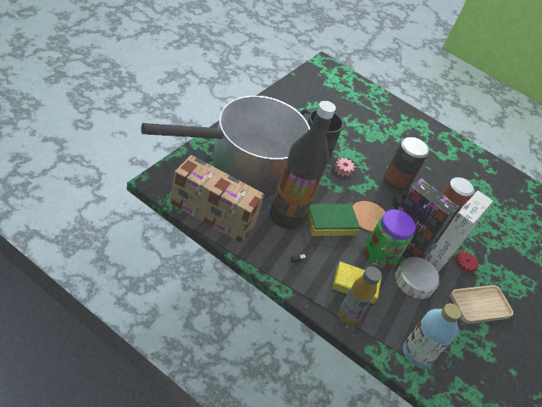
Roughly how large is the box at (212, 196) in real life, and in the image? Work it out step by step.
True size ≈ 18.3 cm
Edge pixels: (174, 175), (256, 220)
Size in the image = sqrt((256 - 174)^2 + (220 - 175)^2) = 94 px
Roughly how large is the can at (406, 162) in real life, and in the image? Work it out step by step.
True size ≈ 13.3 cm
Edge pixels: (392, 190), (419, 139)
Size in the image = sqrt((419 - 392)^2 + (190 - 139)^2) = 58 px
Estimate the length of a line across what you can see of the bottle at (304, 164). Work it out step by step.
True size ≈ 7.4 cm
Edge pixels: (287, 157), (324, 172)
Size in the image = sqrt((324 - 287)^2 + (172 - 157)^2) = 40 px
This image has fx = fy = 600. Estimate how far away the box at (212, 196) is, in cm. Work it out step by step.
Distance = focal length * true size / size in the image = 600 * 18.3 / 94 = 116.8 cm
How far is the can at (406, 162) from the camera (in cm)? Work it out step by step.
Distance = focal length * true size / size in the image = 600 * 13.3 / 58 = 137.6 cm
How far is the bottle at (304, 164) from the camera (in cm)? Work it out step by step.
Distance = focal length * true size / size in the image = 600 * 7.4 / 40 = 111.0 cm
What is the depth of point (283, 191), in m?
1.192
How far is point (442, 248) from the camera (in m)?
1.228
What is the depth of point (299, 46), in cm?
290.9
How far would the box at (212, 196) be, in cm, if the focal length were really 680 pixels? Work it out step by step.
Distance = focal length * true size / size in the image = 680 * 18.3 / 94 = 132.4 cm
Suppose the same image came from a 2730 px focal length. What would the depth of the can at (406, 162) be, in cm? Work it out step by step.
Distance = focal length * true size / size in the image = 2730 * 13.3 / 58 = 626.0 cm
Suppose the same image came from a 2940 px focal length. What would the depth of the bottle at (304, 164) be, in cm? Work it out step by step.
Distance = focal length * true size / size in the image = 2940 * 7.4 / 40 = 543.9 cm
